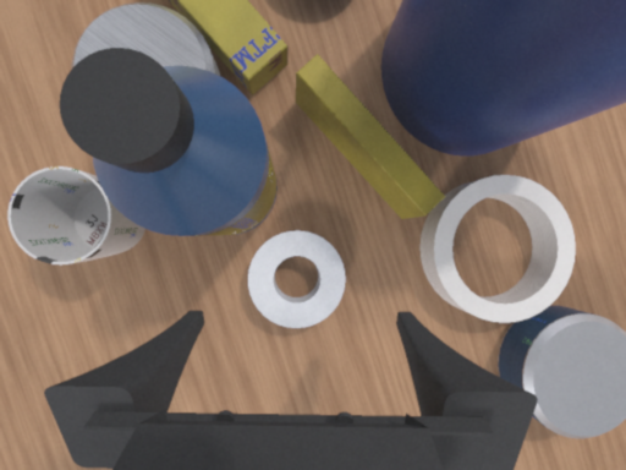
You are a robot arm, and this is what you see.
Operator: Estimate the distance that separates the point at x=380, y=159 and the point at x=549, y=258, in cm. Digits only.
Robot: 15
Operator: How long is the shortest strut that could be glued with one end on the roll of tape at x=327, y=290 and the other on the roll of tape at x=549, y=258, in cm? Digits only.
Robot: 6
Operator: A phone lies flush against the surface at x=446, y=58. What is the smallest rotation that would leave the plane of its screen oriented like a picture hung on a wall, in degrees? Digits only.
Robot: 1
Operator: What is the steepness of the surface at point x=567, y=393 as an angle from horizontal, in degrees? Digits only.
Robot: 0
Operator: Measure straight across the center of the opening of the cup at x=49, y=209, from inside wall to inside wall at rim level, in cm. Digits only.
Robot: 5
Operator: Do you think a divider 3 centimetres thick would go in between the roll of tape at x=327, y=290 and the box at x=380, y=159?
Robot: Yes
